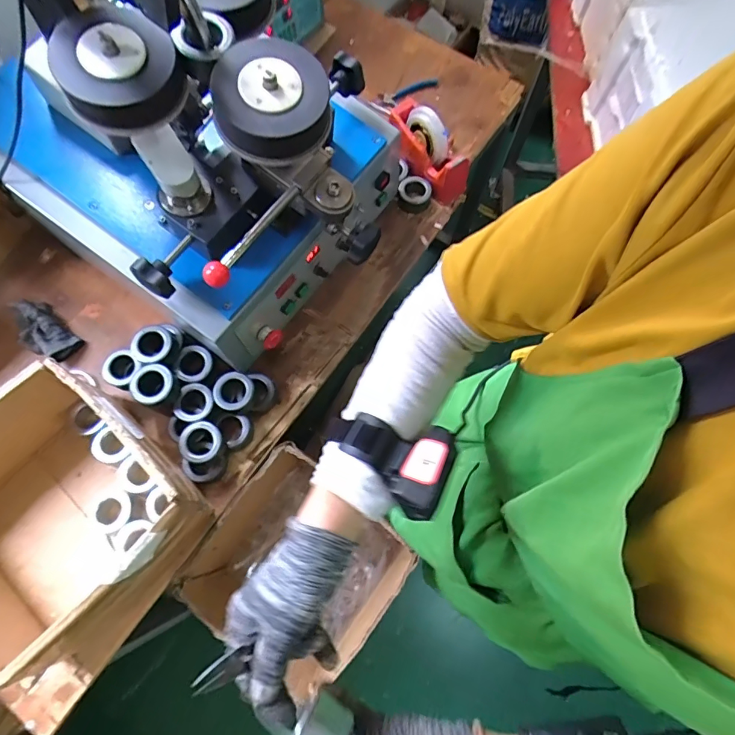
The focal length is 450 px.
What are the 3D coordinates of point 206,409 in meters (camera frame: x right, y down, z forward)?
(-0.273, 0.071, 0.749)

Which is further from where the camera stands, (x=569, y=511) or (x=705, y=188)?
(x=569, y=511)

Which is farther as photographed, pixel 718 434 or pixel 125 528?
pixel 125 528

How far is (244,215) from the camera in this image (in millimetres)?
649

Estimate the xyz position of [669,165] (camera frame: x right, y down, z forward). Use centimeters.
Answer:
(13.1, -8.8, 20.0)

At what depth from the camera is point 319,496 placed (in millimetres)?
331

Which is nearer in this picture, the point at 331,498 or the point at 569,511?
the point at 569,511

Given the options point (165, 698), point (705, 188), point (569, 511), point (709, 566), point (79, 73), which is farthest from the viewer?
point (165, 698)

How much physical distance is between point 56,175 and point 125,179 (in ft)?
0.33

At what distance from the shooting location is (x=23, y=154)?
66.8 cm

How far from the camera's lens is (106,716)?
117.4 cm

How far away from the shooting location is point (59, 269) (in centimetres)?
87.1

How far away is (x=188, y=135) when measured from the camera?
62.7cm

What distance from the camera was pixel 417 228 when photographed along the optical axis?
0.93 metres

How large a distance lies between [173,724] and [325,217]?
1.45m

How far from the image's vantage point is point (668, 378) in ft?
0.71

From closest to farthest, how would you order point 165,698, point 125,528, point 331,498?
point 331,498, point 125,528, point 165,698

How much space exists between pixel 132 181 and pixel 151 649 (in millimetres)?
1298

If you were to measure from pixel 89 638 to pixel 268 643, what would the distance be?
57.9 cm

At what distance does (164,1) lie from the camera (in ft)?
1.42

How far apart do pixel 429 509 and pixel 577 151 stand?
0.99 metres

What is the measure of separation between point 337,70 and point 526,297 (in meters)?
0.59

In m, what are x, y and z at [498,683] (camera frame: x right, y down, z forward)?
(0.377, 0.913, 1.286)
